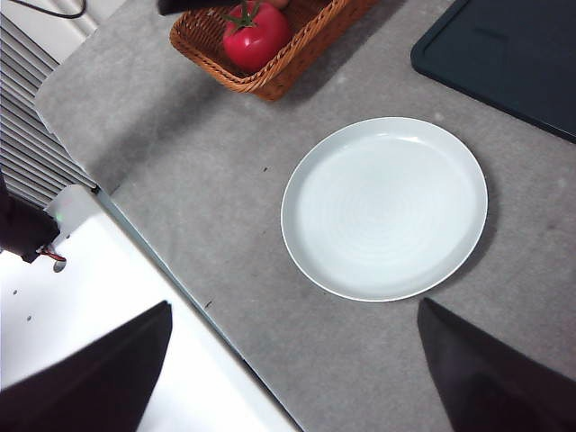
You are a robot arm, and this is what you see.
Question: To reach the basket at pixel 271,73, does the plate at pixel 384,207 need to go left or right, judging by the image? Return JSON.
Answer: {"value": "left"}

Question: Moving the tomato at pixel 256,37 toward the plate at pixel 384,207: is that a move to the left or to the right in this view? Return JSON.
Answer: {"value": "right"}

Question: To drag the basket at pixel 271,73 across to the plate at pixel 384,207, does it go up or down in the image? Return JSON.
Answer: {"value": "down"}

Question: For the tomato at pixel 256,37 to reach the plate at pixel 384,207, which vertical direction in the image does it need to move? Return JSON.
Answer: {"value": "down"}

Question: Would the fingertips stop short of being level with the basket at pixel 271,73 if the gripper moved 200 millimeters the way it points? Return JSON.
Answer: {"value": true}

